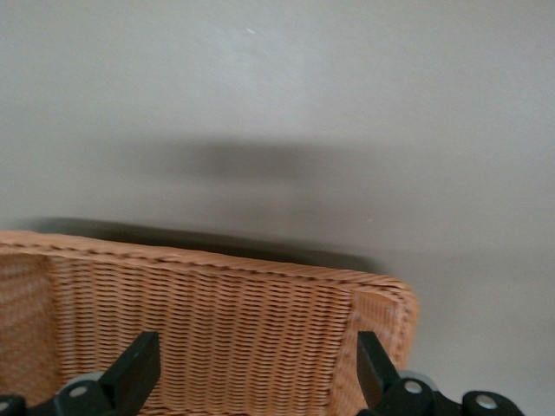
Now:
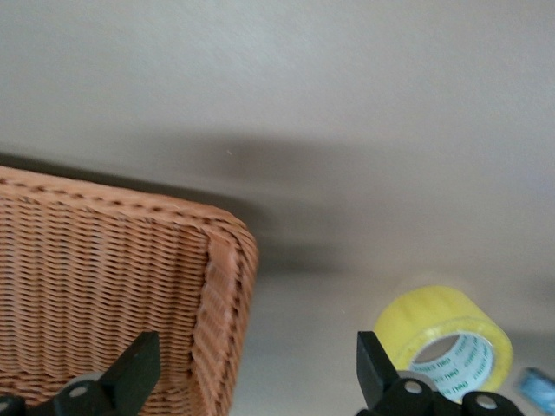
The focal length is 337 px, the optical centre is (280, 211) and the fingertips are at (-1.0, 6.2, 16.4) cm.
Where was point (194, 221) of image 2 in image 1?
[372, 288]
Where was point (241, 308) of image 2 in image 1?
[401, 353]
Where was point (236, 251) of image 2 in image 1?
[402, 309]
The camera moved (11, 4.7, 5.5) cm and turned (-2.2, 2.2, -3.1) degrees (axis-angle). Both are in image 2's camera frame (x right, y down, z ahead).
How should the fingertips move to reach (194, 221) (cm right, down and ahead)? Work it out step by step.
In image 1: (372, 288)
Lens distortion: small
Without the rotation = (372, 288) rotated by (2.2, -2.2, 3.1) degrees = (354, 278)
Parallax in x = 354 − 194 = 160 px
Pixels from centre = 354 − 280 = 74 px
Depth = (focal length × move right − pixels from centre × move ahead) / parallax = (337 × 11 − 74 × 5.5) / 160 = (3707 − 407) / 160 = 3300 / 160 = 20.6 cm
Right of the camera = (x − centre x) × depth / focal length = (194 − 280) × 20.6 / 337 = -5.3 cm
Down from the camera = (y − centre y) × depth / focal length = (221 − 211) × 20.6 / 337 = 0.6 cm
From the fingertips = (right, down, depth) − fingertips = (-5.3, 0.6, 20.6) − (-1.0, 6.2, 16.4) = (-4.3, -5.6, 4.2) cm
Is that point where the fingertips would close? no
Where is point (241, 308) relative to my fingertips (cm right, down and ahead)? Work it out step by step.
In image 1: (401, 353)
Lens distortion: small
Without the rotation = (401, 353) rotated by (2.2, -2.2, 3.1) degrees = (378, 342)
Parallax in x = 378 − 241 = 137 px
Pixels from centre = 378 − 280 = 98 px
Depth = (focal length × move right − pixels from centre × move ahead) / parallax = (337 × 11 − 98 × 5.5) / 137 = (3707 − 539) / 137 = 3168 / 137 = 23.1 cm
Right of the camera = (x − centre x) × depth / focal length = (241 − 280) × 23.1 / 337 = -2.7 cm
Down from the camera = (y − centre y) × depth / focal length = (308 − 211) × 23.1 / 337 = 6.6 cm
From the fingertips = (right, down, depth) − fingertips = (-2.7, 6.6, 23.1) − (-1.0, 6.2, 16.4) = (-1.7, 0.4, 6.7) cm
Is that point where the fingertips would close? no
